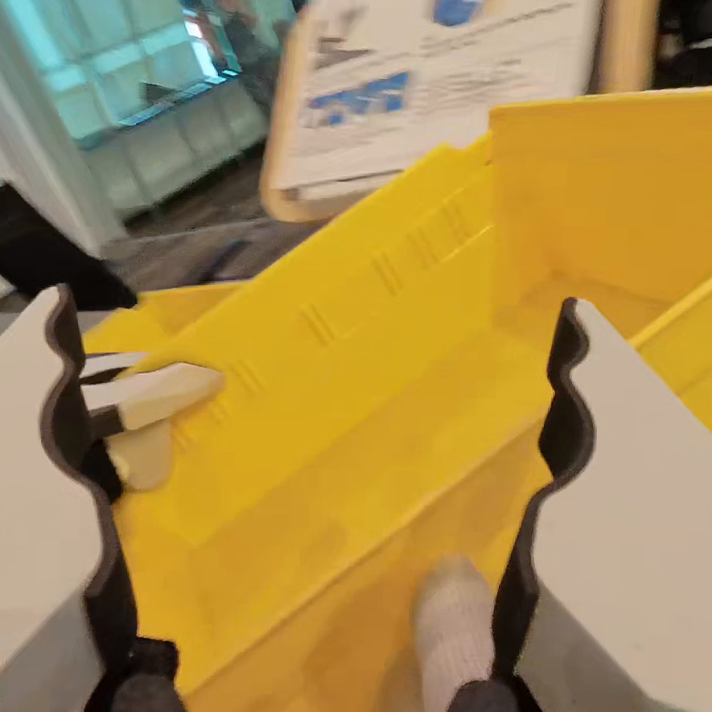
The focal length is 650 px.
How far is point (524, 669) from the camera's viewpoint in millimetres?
75

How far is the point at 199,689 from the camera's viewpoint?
147 mm

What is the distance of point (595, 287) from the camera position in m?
0.354

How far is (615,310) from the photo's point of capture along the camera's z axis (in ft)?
1.102

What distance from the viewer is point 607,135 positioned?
0.298 meters

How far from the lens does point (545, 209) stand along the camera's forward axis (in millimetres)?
357

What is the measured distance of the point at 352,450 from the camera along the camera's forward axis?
1.133 feet

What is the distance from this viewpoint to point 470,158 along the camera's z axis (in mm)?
356

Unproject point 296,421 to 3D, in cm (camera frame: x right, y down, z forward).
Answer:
(-3.4, 3.6, 34.9)

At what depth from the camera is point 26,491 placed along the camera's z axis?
0.078m
